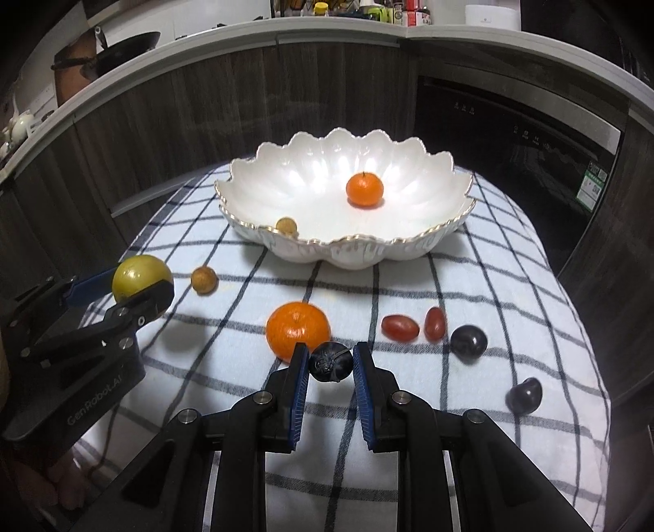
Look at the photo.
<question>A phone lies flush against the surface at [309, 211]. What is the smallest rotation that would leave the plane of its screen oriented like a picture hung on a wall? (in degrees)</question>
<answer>88</answer>
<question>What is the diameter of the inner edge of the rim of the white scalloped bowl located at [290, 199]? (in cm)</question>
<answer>27.2</answer>
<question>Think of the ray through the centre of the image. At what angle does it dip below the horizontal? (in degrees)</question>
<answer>43</answer>
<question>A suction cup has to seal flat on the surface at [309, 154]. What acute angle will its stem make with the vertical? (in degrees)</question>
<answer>53</answer>
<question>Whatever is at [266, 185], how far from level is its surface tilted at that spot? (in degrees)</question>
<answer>49</answer>
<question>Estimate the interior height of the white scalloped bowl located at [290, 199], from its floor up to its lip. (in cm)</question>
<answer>6.1</answer>
